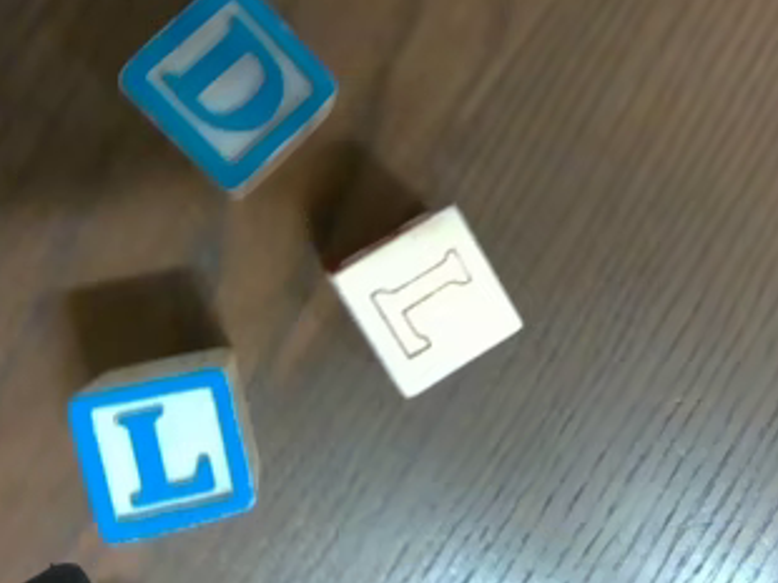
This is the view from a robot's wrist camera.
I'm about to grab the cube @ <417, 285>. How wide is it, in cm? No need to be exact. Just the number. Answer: 3
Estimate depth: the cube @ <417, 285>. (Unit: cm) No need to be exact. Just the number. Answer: 17
